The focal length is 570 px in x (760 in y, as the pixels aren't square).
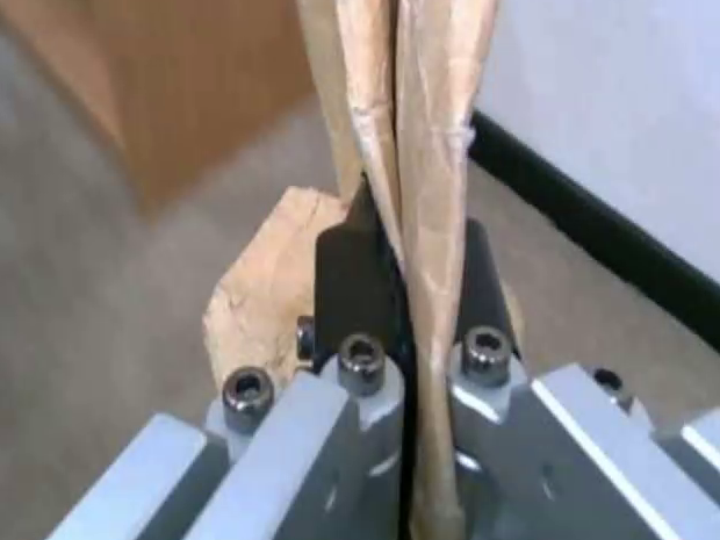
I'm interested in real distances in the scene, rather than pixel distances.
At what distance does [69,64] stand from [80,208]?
119 millimetres

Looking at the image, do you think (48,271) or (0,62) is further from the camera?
(0,62)

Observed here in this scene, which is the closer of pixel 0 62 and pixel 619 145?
pixel 619 145

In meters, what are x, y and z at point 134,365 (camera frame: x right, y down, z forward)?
(-0.198, 0.062, 0.497)

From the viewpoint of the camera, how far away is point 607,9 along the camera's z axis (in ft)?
1.648

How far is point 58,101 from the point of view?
63.9 cm

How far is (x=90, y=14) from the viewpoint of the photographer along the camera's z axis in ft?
2.042

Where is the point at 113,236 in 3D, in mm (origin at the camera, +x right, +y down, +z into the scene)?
(-247, -26, 559)

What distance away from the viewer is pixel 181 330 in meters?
0.519

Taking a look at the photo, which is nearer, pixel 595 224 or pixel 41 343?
pixel 41 343

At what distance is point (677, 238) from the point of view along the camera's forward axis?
551 millimetres

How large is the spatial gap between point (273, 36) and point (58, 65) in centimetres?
23.0

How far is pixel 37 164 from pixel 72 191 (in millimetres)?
53

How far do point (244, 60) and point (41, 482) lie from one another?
35.9 centimetres

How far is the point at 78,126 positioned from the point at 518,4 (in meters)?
0.484

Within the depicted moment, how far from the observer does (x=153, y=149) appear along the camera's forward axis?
22.05 inches

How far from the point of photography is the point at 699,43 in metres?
0.468

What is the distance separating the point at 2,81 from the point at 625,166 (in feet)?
2.269

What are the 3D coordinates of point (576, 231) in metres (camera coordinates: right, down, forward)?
(0.230, -0.032, 0.616)

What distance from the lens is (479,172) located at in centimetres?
66.5

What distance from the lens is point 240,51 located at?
0.595m
